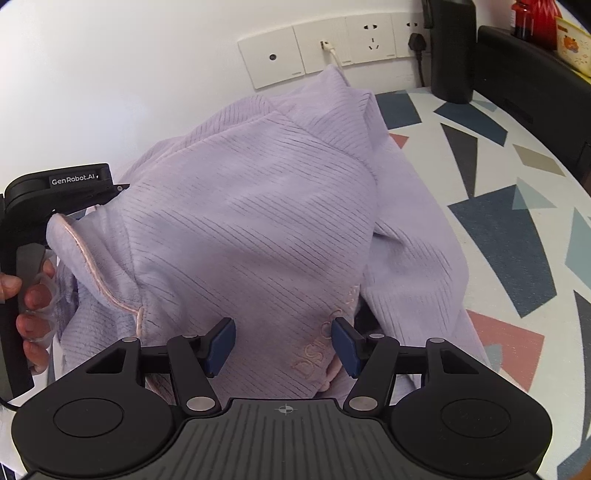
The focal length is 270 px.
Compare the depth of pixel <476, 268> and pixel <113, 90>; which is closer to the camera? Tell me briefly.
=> Of the two, pixel <476, 268> and pixel <113, 90>, the one nearest the camera is pixel <476, 268>.
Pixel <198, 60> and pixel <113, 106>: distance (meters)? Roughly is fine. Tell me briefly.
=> Measured point to point, pixel <198, 60> and pixel <113, 106> are 0.17m apart.
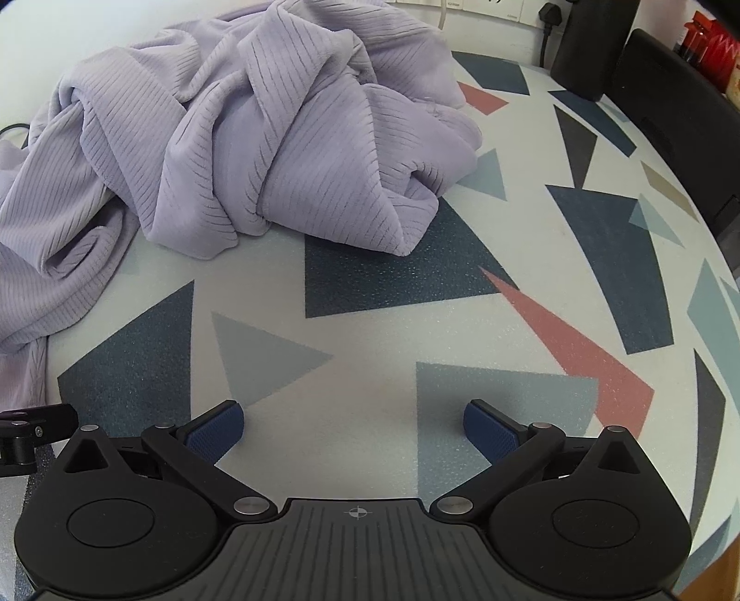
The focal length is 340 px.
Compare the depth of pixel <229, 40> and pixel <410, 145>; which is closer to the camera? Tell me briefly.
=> Of the two, pixel <229, 40> and pixel <410, 145>, the one nearest the camera is pixel <410, 145>.
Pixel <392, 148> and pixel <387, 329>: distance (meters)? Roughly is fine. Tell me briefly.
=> Measured point to point, pixel <392, 148> and pixel <387, 329> are 0.09m apart.
